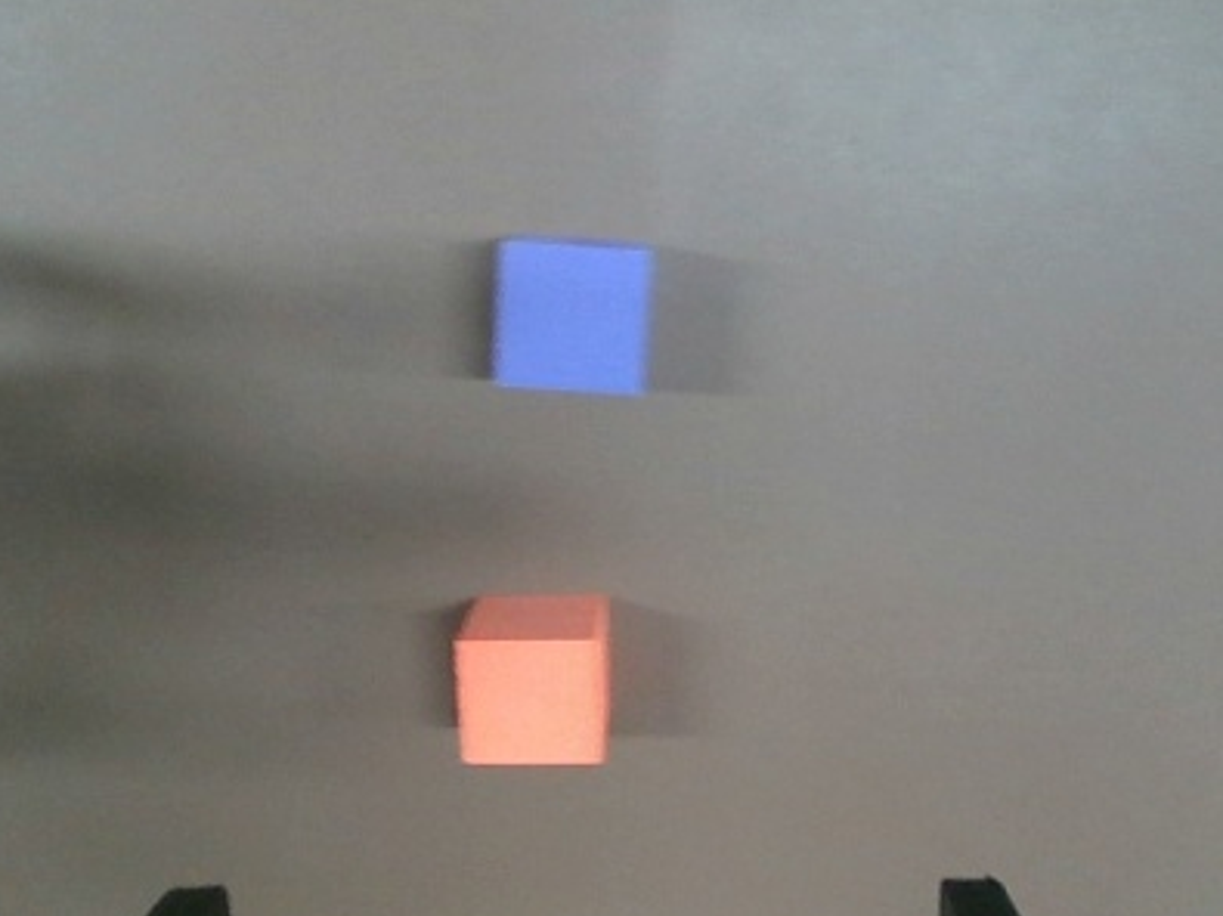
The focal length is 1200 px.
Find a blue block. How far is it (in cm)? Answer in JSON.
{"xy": [574, 298], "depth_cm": 48.4}
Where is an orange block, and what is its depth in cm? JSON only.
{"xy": [530, 654], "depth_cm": 52.7}
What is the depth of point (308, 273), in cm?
54.5
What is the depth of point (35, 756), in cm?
60.9
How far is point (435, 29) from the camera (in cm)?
51.8
